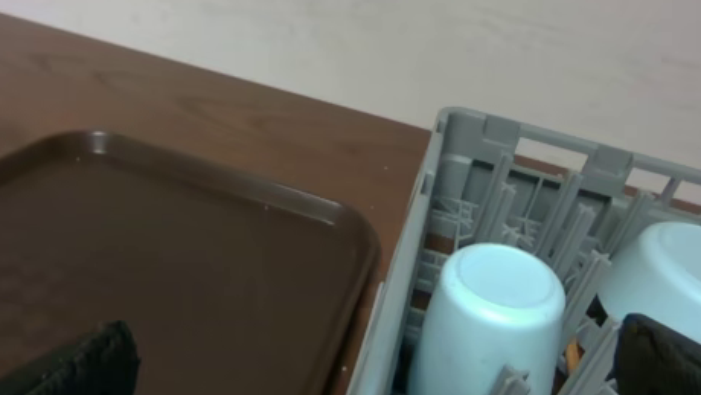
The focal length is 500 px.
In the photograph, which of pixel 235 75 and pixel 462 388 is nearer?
pixel 462 388

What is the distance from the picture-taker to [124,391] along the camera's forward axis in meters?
0.100

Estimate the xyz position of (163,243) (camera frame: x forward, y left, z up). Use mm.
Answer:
(359, 133, -32)

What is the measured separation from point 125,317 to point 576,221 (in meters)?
0.316

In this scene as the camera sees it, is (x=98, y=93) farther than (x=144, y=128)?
Yes

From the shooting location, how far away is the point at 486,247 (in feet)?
0.775

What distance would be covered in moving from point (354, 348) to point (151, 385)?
0.377 ft

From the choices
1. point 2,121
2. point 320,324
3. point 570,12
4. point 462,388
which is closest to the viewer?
point 462,388

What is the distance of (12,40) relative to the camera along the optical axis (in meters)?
0.619

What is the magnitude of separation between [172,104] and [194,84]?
0.207 feet

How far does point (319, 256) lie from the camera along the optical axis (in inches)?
14.76

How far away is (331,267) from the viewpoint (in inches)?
14.47

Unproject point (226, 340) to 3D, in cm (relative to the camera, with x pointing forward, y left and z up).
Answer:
(29.8, 7.3, -8.5)

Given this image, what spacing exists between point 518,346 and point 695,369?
135mm

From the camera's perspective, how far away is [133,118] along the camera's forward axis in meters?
0.505

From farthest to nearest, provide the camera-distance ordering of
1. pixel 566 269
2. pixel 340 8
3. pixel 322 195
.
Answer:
pixel 340 8, pixel 322 195, pixel 566 269

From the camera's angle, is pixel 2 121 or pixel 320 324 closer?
pixel 320 324

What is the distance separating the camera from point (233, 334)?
304 millimetres

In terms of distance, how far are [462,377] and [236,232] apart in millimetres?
223

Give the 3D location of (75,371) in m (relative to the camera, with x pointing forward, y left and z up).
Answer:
(0.083, 0.045, -0.028)

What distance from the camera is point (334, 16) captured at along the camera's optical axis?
0.573 metres

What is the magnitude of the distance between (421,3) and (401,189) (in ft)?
0.719

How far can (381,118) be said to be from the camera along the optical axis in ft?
2.008
